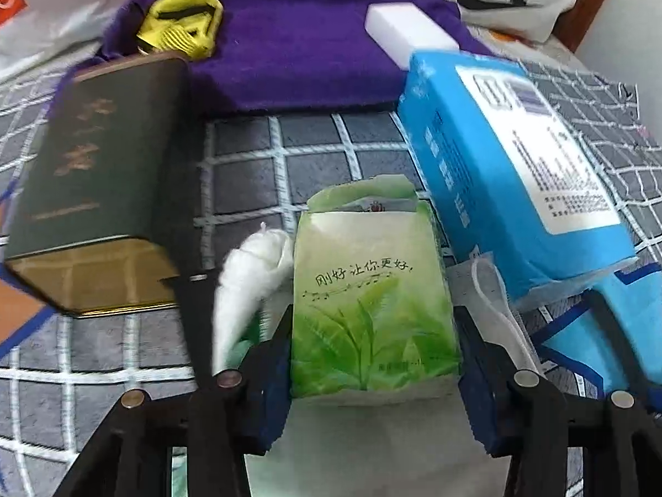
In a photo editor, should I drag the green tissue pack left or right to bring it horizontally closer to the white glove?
left

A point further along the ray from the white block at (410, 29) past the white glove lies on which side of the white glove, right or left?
left

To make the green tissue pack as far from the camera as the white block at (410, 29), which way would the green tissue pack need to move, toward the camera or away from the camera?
away from the camera

